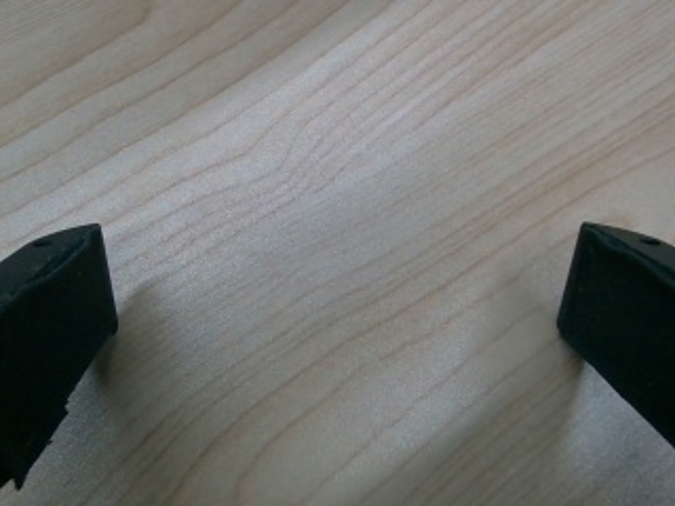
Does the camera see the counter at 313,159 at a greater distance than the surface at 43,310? Yes.
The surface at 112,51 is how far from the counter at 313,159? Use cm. approx 6.5 cm
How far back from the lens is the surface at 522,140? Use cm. I'd estimate 11.9 cm.
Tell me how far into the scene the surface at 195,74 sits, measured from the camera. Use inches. Roughly 4.7 in from the viewpoint.
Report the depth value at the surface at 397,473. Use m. Roughly 0.087 m.
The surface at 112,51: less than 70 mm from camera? No.
